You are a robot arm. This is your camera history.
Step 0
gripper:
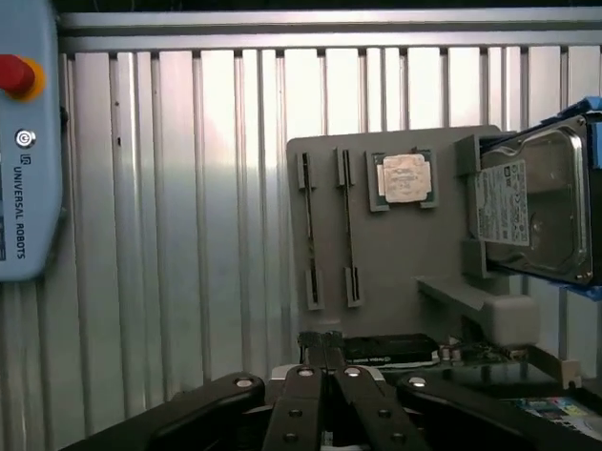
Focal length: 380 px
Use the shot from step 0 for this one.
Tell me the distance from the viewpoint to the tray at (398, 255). Looks like 14.2 in.
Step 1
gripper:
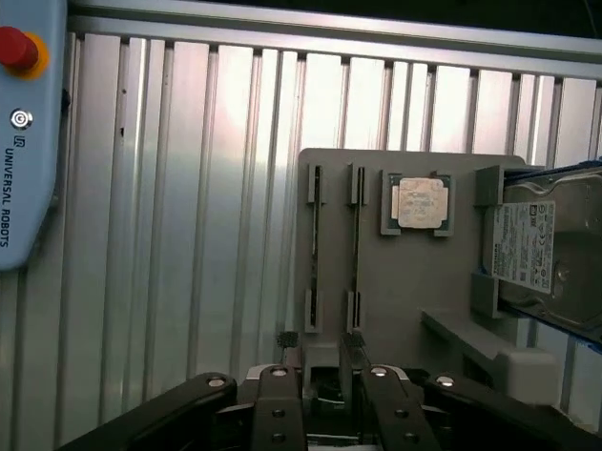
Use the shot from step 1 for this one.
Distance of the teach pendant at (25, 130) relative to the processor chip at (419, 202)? It's about 12.9 in.
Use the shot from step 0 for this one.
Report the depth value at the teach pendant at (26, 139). Maybe 12.6 in.
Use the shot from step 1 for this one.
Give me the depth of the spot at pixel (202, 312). The depth is 13.5 in.
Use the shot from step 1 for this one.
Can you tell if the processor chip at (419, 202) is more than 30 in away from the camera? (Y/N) N.
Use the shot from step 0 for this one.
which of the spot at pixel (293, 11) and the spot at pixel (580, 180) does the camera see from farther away The spot at pixel (293, 11) sits farther back.
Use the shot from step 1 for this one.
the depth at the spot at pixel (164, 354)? Estimated at 13.4 in.
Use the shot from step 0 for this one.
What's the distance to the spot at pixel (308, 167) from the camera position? Roughly 13.4 in.
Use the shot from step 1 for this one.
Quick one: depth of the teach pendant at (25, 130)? I'd estimate 11.8 in.
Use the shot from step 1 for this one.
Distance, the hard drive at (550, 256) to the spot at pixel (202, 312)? Around 11.0 in.
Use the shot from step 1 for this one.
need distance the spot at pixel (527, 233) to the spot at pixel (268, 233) Around 8.2 in, point to point.
